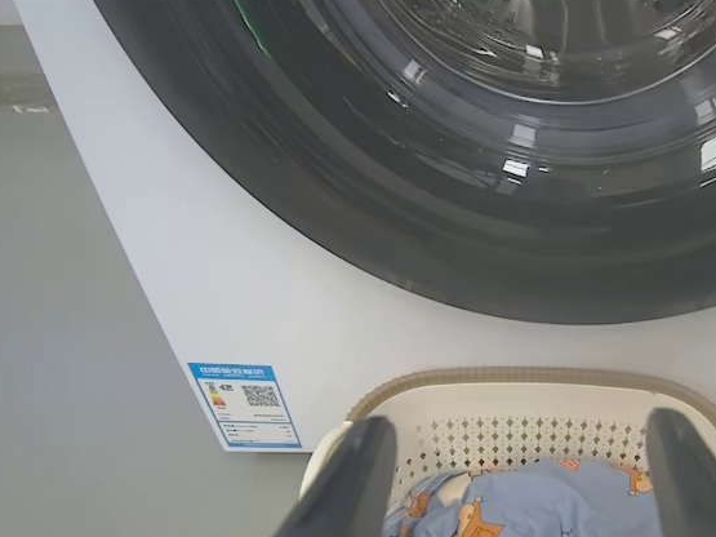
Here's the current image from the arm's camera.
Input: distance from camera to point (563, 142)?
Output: about 37.3 cm
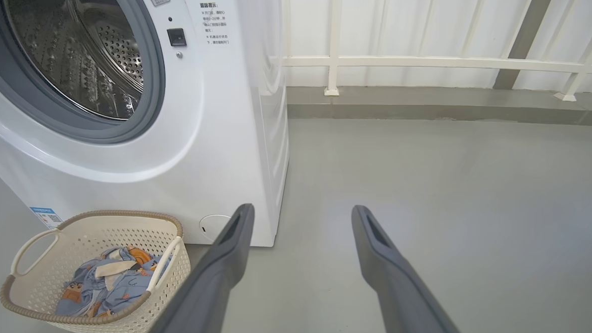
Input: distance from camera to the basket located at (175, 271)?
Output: about 43.9 cm
